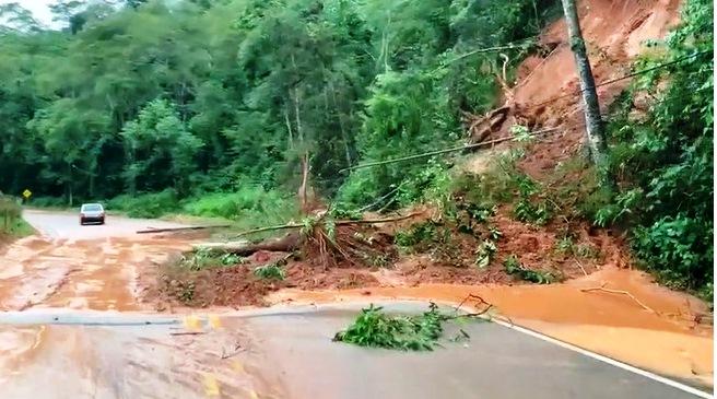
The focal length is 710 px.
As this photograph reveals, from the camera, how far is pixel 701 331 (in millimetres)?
10031

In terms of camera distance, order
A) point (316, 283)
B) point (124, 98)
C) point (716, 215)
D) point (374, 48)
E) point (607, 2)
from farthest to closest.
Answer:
point (124, 98)
point (374, 48)
point (607, 2)
point (316, 283)
point (716, 215)

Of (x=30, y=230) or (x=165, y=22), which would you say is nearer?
(x=30, y=230)

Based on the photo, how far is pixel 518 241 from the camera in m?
15.6

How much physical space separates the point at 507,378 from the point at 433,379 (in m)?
0.80

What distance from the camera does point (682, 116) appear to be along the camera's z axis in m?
13.8

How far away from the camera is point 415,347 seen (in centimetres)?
912

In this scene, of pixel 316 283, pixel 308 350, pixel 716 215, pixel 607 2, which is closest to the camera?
pixel 716 215

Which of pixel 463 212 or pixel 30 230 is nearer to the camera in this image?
pixel 463 212

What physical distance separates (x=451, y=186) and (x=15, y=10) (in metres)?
53.3

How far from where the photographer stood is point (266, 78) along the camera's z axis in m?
34.0

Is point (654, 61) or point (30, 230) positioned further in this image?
point (30, 230)

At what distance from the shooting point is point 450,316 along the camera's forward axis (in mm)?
10914

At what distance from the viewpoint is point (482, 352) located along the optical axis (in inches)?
349

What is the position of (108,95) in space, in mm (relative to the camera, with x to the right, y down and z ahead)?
(-16766, -6970, 47781)

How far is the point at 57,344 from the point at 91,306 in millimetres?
3286

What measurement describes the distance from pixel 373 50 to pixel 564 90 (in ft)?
53.6

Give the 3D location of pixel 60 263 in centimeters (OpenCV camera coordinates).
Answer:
(-743, 161, 1775)

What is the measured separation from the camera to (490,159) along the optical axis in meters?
19.0

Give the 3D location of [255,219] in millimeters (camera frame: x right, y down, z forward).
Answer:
(-2803, 534, 19312)

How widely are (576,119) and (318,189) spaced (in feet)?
44.8

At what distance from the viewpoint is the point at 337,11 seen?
3672 cm

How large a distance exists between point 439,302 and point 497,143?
9.01 metres
